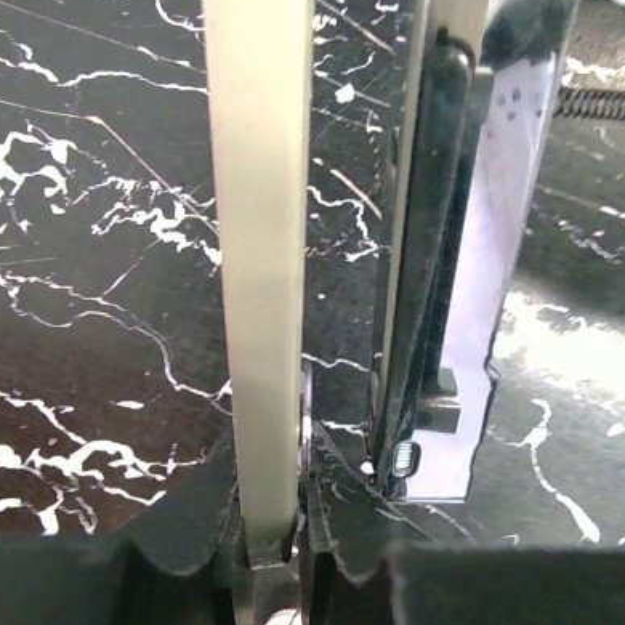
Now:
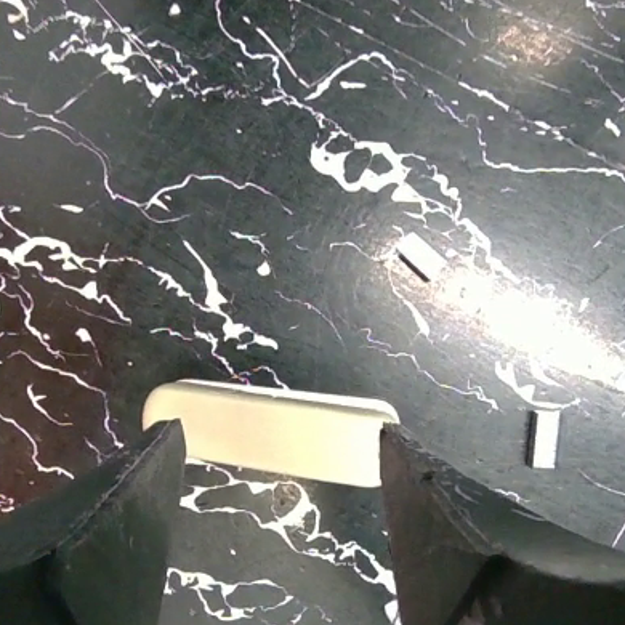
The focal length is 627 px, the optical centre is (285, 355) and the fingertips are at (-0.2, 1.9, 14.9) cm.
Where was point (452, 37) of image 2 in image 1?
[585, 151]
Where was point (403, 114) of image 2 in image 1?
[529, 255]
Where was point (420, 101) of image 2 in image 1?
[551, 237]
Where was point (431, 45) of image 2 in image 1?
[558, 164]
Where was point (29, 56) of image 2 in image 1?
[71, 232]
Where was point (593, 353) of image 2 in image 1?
out of view
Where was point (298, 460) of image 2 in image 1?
out of view
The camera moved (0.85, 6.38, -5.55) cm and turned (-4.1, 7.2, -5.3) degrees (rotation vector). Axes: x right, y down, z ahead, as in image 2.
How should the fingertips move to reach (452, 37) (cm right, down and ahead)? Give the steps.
Same point in image 1: (585, 151)
Lens distortion: small
Without the rotation = (585, 151) rotated by (4.1, -7.2, 5.3) degrees = (518, 137)
Disparity in y = 137 - 37 = 100 px
Pixels from centre = 137 - 355 = -218 px
Depth = (focal length * move down - pixels from centre * move ahead) / disparity = (627 * 6.38 - (-218) * (-5.55)) / 100 = (4000.26 - 1209.9) / 100 = 2790.36 / 100 = 27.9 cm
Right of the camera ~ 7.5 cm
Down from the camera ~ -14.3 cm
From the fingertips = (right, down, depth) - fingertips = (7.5, -14.3, 27.9) - (-0.2, 1.9, 14.9) = (7.7, -16.2, 13.0) cm
Would closing now pinch that exact spot? no
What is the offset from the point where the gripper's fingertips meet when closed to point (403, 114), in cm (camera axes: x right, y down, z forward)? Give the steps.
Same point in image 1: (529, 255)
Lens distortion: small
Without the rotation = (529, 255) rotated by (4.1, -7.2, 5.3) degrees = (454, 232)
Disparity in y = 232 - 114 = 118 px
Pixels from centre = 232 - 355 = -123 px
Depth = (focal length * move down - pixels from centre * move ahead) / disparity = (627 * 6.38 - (-123) * (-5.55)) / 118 = (4000.26 - 682.65) / 118 = 3317.61 / 118 = 28.1 cm
Right of the camera = (x - centre x) * depth / focal length = (403 - 285) * 28.1 / 627 = 5.3 cm
Down from the camera = (y - centre y) * depth / focal length = (114 - 355) * 28.1 / 627 = -10.8 cm
From the fingertips = (right, down, depth) - fingertips = (5.3, -10.8, 28.1) - (-0.2, 1.9, 14.9) = (5.5, -12.7, 13.2) cm
Would closing now pinch that exact spot? no
